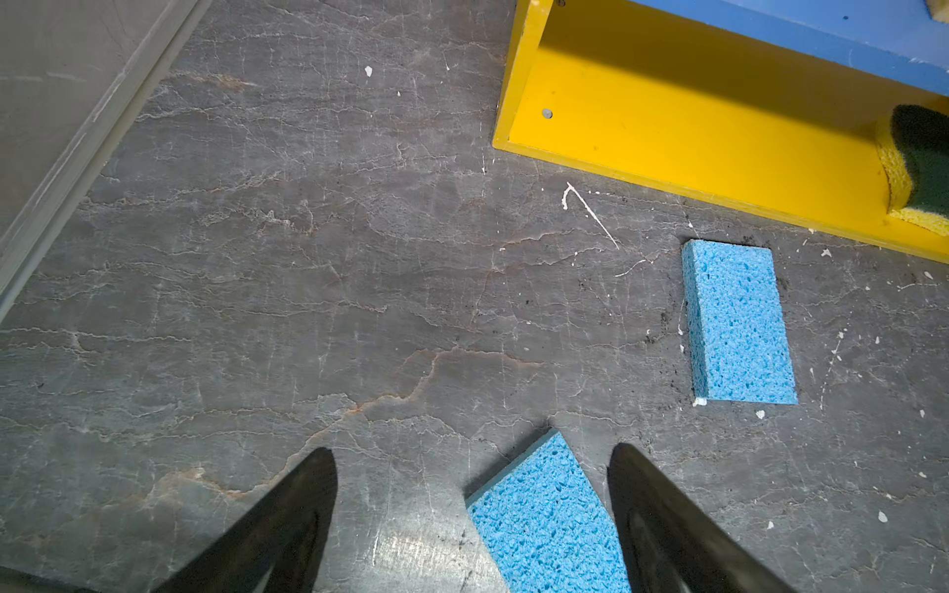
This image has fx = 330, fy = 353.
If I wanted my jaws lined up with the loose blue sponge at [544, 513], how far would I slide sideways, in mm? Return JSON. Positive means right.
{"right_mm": 47}

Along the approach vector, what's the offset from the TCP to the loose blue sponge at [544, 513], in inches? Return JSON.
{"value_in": 2.6}

